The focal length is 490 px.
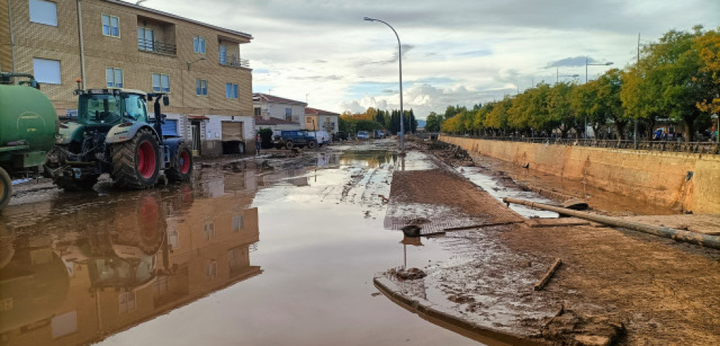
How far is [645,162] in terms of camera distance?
2217cm

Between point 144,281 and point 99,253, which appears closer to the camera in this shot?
point 144,281

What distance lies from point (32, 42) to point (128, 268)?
24445 millimetres

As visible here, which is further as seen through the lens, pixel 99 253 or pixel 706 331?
pixel 99 253

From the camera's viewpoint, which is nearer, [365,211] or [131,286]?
[131,286]

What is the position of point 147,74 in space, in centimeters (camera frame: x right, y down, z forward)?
(-1446, -668, 3331)

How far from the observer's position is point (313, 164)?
96.3ft

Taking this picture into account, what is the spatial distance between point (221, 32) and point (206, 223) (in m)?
33.8

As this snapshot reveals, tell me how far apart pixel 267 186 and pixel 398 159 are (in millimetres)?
17131

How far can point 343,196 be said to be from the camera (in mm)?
14906

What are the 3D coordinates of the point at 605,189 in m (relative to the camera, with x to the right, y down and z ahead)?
(12.69, 0.87, 25.30)

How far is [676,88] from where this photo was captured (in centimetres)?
2291

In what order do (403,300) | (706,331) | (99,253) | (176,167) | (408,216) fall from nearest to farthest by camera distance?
(706,331) < (403,300) < (99,253) < (408,216) < (176,167)

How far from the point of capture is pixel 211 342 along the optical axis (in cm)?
461

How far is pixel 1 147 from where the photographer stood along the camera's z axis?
11547 mm

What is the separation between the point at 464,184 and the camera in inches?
698

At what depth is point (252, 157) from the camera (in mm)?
38375

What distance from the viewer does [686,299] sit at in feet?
17.9

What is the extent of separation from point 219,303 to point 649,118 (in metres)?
29.8

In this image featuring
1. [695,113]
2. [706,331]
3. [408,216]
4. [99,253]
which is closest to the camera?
[706,331]

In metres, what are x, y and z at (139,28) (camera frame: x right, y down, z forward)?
(-15.13, -9.94, 33.69)

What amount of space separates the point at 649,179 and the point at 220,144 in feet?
103

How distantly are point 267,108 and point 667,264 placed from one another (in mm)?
73157
